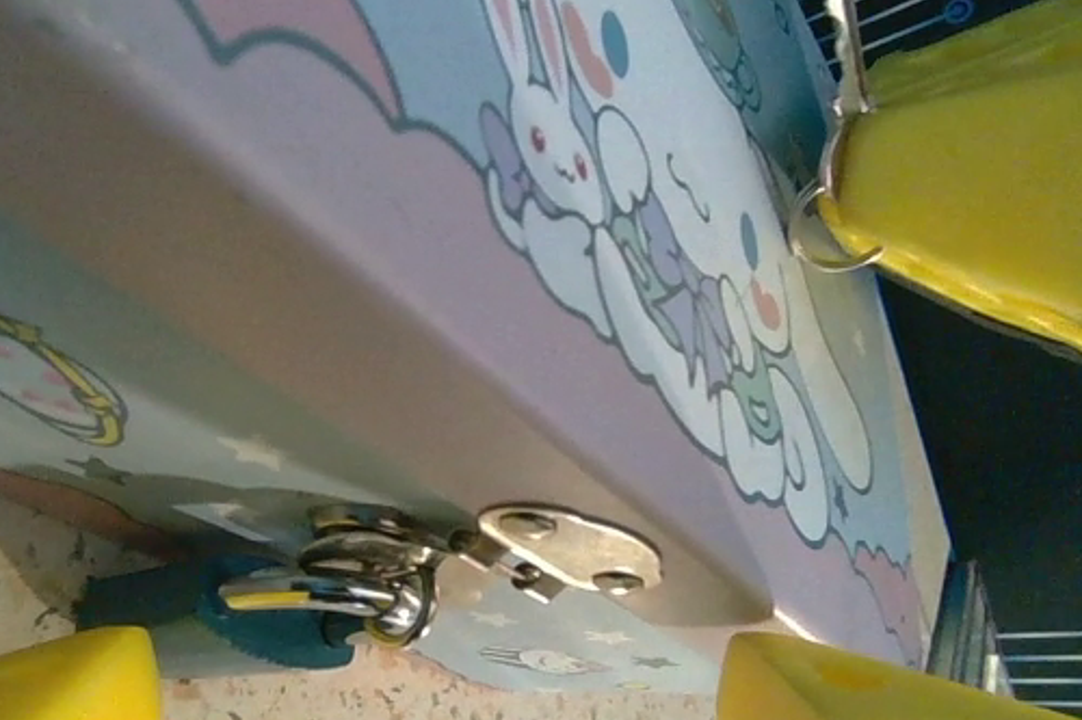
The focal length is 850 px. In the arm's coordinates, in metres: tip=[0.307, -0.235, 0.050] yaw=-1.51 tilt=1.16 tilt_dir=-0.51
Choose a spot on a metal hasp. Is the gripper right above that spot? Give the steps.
Metal hasp: pixel (568, 545)
Going straight down, the gripper lands at: (208, 683)
Error right in the image ≈ -0.008 m (as if seen from straight overhead; perspective puts the point's pixel right of the landing spot)
Error up in the image ≈ 0.011 m
Image right, in the arm's axes = (cos(yaw), sin(yaw)) = (cos(-1.51), sin(-1.51)) = (0.061, -0.998)
Image up, in the arm's axes = (-sin(yaw), cos(yaw)) = (0.998, 0.061)
Move = error right × image right + error up × image up = -0.008 × (0.061, -0.998) + 0.011 × (0.998, 0.061) = (0.010, 0.009) m
New position = tip + move = (0.307, -0.235) + (0.010, 0.009) = (0.317, -0.226) m
Length of the move = √(0.010² + 0.009²) = 0.013 m
Lined up (within 0.02 m)? 0.013 < 0.02, so yes
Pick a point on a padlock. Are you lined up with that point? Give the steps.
Padlock: pixel (234, 612)
Going straight down, the gripper lands at: (208, 683)
Error right in the image ≈ -0.017 m (as if seen from straight overhead; perspective puts the point's pixel right of the landing spot)
Error up in the image ≈ 0.006 m
Image right, in the arm's axes = (cos(yaw), sin(yaw)) = (cos(-1.51), sin(-1.51)) = (0.061, -0.998)
Image up, in the arm's axes = (-sin(yaw), cos(yaw)) = (0.998, 0.061)
Move = error right × image right + error up × image up = -0.017 × (0.061, -0.998) + 0.006 × (0.998, 0.061) = (0.005, 0.017) m
New position = tip + move = (0.307, -0.235) + (0.005, 0.017) = (0.312, -0.218) m
Length of the move = √(0.005² + 0.017²) = 0.018 m
Lined up (within 0.02 m)? 0.018 < 0.02, so yes
